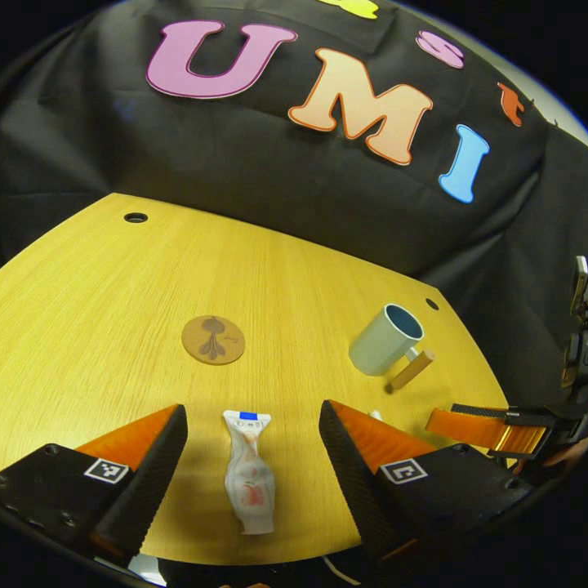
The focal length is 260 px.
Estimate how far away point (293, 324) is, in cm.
39.4
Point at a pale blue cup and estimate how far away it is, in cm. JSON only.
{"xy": [385, 340], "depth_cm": 31.0}
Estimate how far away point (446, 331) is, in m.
0.539
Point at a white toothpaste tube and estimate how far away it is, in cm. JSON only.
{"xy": [248, 474], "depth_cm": 18.5}
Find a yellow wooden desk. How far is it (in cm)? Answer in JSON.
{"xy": [77, 327], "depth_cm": 26.5}
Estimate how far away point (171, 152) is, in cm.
49.3
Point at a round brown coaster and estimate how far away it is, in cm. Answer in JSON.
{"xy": [213, 340], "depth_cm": 31.9}
